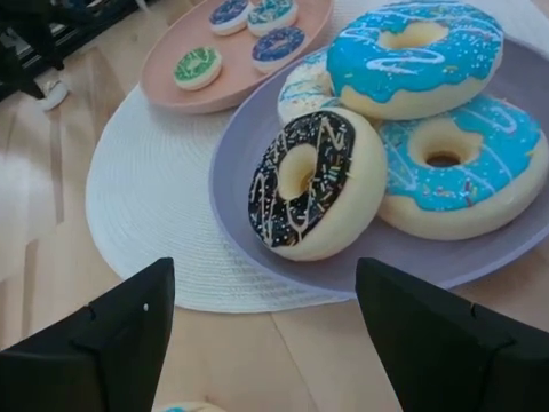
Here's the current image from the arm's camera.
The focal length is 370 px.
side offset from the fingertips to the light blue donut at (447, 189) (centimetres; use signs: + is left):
-8.5
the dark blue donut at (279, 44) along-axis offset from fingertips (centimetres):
24.4
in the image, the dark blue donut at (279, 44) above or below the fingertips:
above
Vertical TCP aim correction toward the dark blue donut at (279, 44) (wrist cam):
up
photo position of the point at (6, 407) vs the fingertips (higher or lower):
lower
